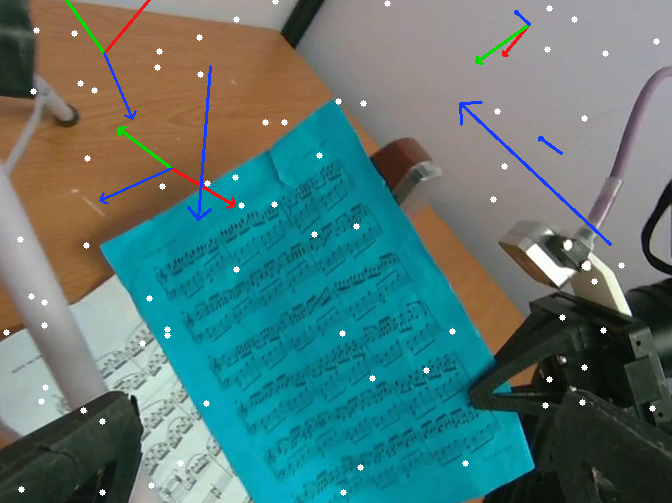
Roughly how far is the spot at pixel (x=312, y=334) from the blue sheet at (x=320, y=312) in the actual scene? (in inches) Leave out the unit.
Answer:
0.6
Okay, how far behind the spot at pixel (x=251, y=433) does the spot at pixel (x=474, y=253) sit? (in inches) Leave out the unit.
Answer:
18.3
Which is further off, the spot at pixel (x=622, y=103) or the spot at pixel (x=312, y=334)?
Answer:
spot at pixel (x=622, y=103)
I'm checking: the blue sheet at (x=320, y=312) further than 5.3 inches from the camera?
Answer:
Yes.
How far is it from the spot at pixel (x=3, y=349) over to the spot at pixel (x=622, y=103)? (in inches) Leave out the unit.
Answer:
28.5
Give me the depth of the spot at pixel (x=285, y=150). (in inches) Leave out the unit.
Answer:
11.5
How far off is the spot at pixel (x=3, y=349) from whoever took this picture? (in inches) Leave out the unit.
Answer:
10.8
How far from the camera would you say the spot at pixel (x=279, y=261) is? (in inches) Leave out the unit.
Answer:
11.6
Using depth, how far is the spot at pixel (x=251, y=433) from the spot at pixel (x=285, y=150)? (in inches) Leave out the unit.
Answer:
7.6
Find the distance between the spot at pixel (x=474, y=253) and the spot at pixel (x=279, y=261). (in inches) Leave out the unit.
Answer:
21.4
